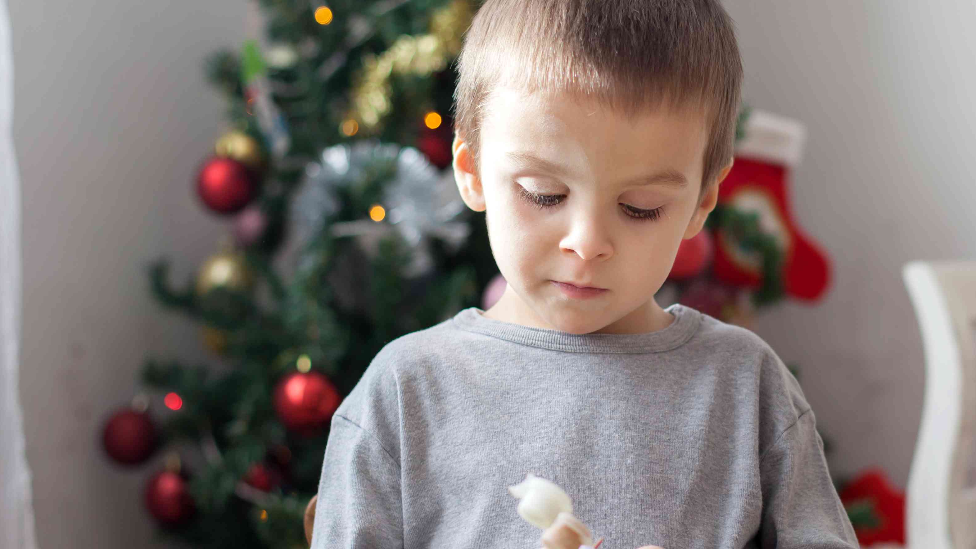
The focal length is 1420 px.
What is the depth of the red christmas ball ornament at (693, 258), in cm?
185.9
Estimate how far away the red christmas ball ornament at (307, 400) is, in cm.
179.5
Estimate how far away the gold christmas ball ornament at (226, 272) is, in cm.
193.8
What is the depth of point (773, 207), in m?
2.18
